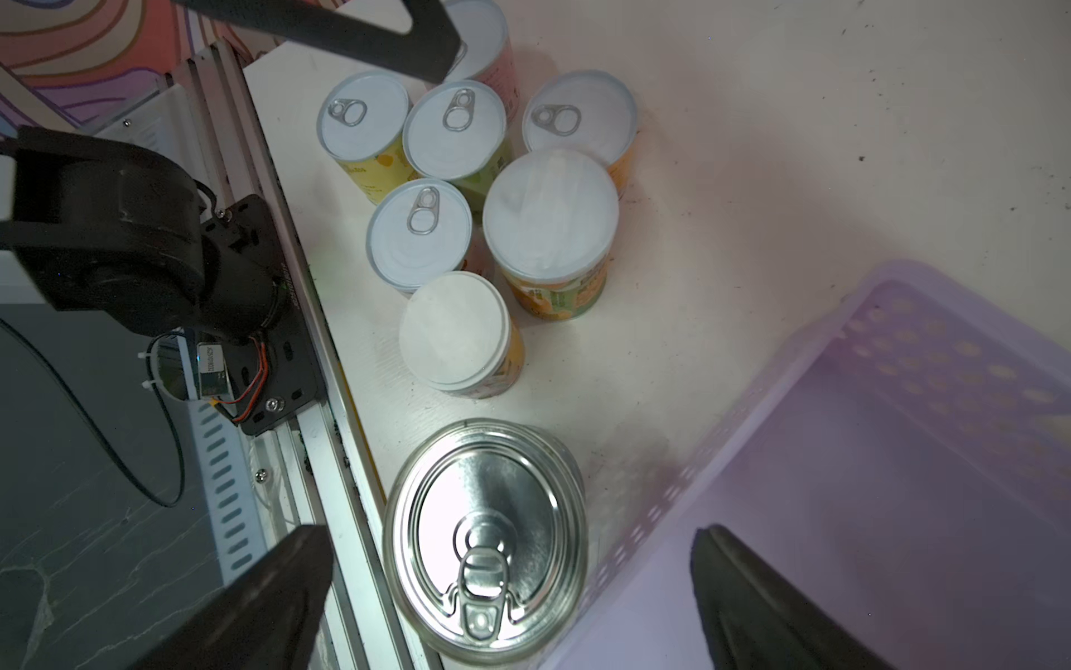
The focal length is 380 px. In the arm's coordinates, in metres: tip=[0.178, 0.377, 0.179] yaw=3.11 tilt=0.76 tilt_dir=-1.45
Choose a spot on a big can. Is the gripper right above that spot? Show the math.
Big can: at (486, 540)
Going straight down, the gripper lands at: (542, 509)
Error right in the image ≈ -0.025 m
Error up in the image ≈ -0.013 m
Image right, in the arm's axes = (cos(yaw), sin(yaw)) = (cos(3.11), sin(3.11)) = (-1.000, 0.032)
Image up, in the arm's axes = (-sin(yaw), cos(yaw)) = (-0.032, -1.000)
Move = error right × image right + error up × image up = -0.025 × (-1.000, 0.032) + (-0.013) × (-0.032, -1.000) = (0.025, 0.012) m
Goal = tip + move = (0.178, 0.377) + (0.025, 0.012) = (0.203, 0.389) m
Distance to move = √(0.025² + 0.012²) = 0.028 m
Lined up (within 0.02 m)? 0.028 ≥ 0.02, so no
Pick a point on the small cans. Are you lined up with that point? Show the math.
Small cans: at (454, 131)
Going straight down, the gripper lands at: (542, 509)
Error right in the image ≈ -0.062 m
Error up in the image ≈ 0.222 m
Image right, in the arm's axes = (cos(yaw), sin(yaw)) = (cos(3.11), sin(3.11)) = (-1.000, 0.032)
Image up, in the arm's axes = (-sin(yaw), cos(yaw)) = (-0.032, -1.000)
Move = error right × image right + error up × image up = -0.062 × (-1.000, 0.032) + 0.222 × (-0.032, -1.000) = (0.055, -0.224) m
Goal = tip + move = (0.178, 0.377) + (0.055, -0.224) = (0.233, 0.153) m
Distance to move = √(0.055² + (-0.224)²) = 0.231 m
Lined up (within 0.02 m)? 0.231 ≥ 0.02, so no
